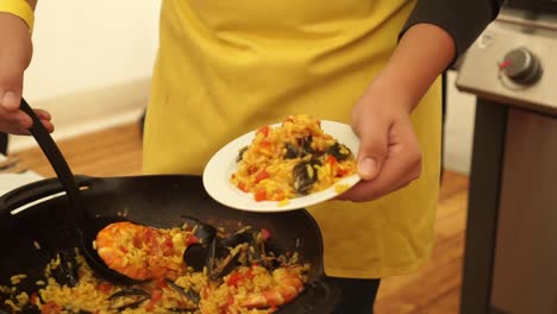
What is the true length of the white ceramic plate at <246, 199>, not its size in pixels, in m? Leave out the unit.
0.18
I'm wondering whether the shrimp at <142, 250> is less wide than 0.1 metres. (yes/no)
yes
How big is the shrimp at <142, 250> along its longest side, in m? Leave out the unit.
0.10
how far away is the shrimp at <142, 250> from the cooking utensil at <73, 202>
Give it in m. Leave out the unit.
0.11
